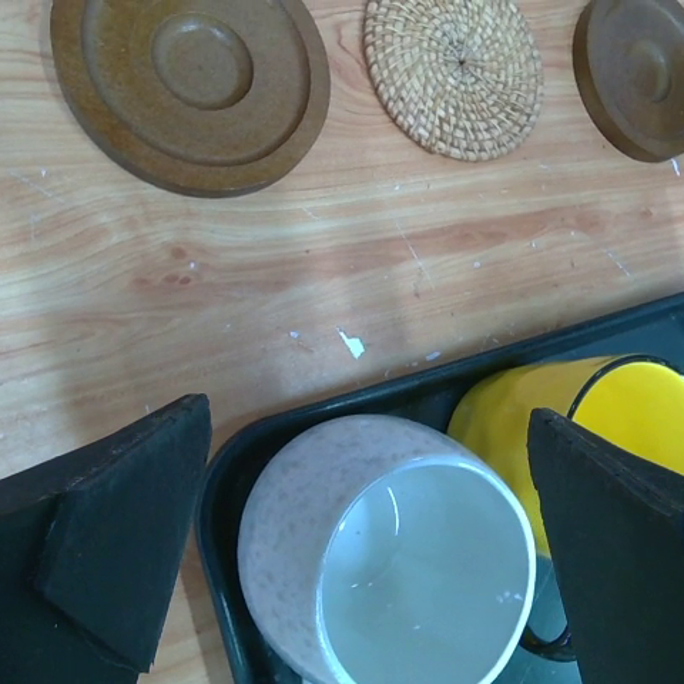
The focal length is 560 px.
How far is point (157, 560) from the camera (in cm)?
11.5
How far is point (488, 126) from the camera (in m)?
0.29
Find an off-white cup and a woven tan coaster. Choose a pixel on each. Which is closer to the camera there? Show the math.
Off-white cup: pixel (386, 547), depth ≈ 24.0 cm
Woven tan coaster: pixel (453, 64), depth ≈ 28.2 cm
Compare the depths: 24.0 < 28.2
Closer: off-white cup
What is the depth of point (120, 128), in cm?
21.0
